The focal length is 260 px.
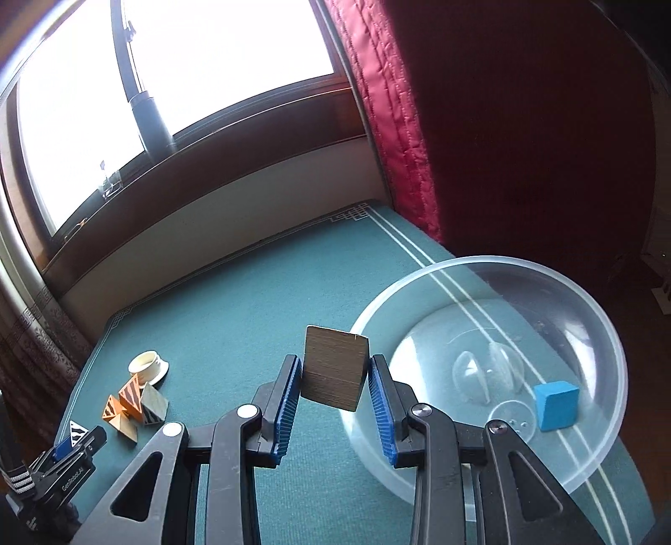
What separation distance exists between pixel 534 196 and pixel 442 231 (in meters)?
0.174

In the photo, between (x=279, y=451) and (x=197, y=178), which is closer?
(x=279, y=451)

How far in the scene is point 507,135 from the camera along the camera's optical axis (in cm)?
23.4

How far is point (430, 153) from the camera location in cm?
26.1

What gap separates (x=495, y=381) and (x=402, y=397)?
126 mm

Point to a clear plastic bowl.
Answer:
[587,452]

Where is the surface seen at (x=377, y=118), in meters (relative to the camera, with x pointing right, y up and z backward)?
(0.063, 0.275, -0.332)

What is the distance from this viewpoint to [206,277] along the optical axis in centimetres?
48.9

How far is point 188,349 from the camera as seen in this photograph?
1.036 ft

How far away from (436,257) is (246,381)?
266 mm

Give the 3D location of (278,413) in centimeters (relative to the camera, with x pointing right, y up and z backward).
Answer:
(-1.9, -3.9, -7.8)

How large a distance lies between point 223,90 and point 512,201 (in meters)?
0.660

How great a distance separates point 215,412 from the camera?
0.220 meters

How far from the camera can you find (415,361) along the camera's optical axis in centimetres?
20.5

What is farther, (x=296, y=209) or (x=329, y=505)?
(x=296, y=209)

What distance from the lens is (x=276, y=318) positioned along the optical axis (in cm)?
31.2

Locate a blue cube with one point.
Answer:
[557,405]

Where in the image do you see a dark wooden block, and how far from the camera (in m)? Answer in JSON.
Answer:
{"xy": [333, 373], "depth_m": 0.116}

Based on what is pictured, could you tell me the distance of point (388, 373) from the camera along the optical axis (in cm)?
10.3

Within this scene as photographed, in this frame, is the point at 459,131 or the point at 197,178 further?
the point at 197,178
